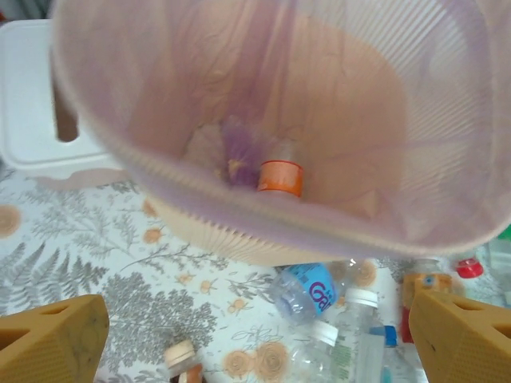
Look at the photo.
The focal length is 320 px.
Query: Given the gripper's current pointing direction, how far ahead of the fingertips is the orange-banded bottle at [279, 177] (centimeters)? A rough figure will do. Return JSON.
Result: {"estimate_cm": 29}
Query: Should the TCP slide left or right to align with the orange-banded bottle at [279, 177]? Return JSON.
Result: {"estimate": "right"}
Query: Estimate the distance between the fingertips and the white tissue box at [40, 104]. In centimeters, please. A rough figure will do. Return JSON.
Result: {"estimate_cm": 36}
